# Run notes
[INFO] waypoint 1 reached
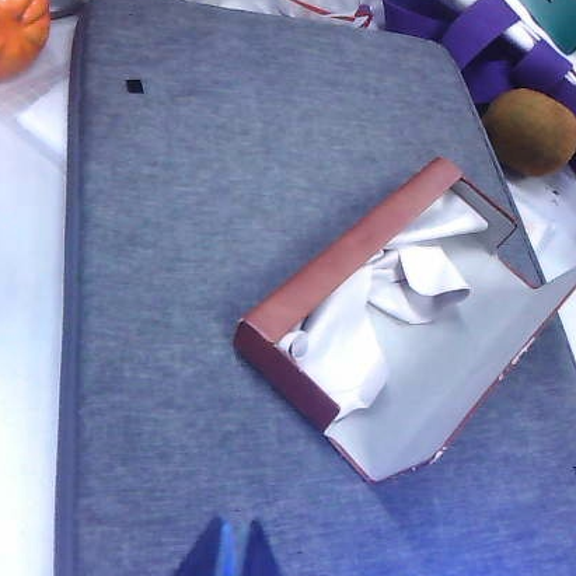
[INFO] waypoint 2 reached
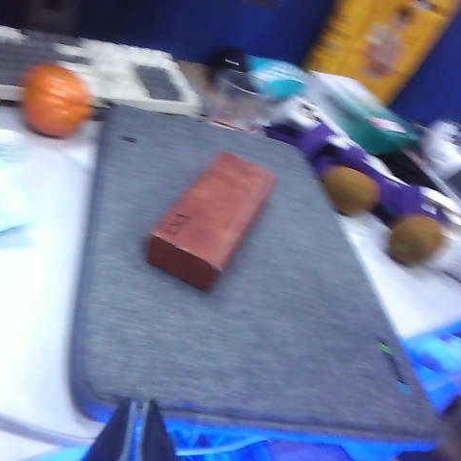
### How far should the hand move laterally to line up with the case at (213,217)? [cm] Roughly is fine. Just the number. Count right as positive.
+3

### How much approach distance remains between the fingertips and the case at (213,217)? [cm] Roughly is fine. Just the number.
27

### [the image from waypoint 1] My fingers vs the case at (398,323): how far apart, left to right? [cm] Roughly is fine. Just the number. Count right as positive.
+6

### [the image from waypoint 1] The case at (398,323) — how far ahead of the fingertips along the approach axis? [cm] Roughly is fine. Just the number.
22

